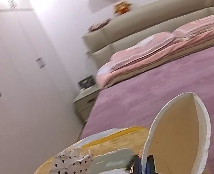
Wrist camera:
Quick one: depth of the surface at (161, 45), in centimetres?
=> 158.9 cm
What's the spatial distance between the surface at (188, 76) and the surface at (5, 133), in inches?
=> 56.8 in
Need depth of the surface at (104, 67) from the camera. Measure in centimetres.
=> 191.0 cm
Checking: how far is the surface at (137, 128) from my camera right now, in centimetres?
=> 44.9 cm
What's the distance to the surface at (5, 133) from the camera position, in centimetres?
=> 125.6 cm
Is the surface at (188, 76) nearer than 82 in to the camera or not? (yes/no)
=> Yes
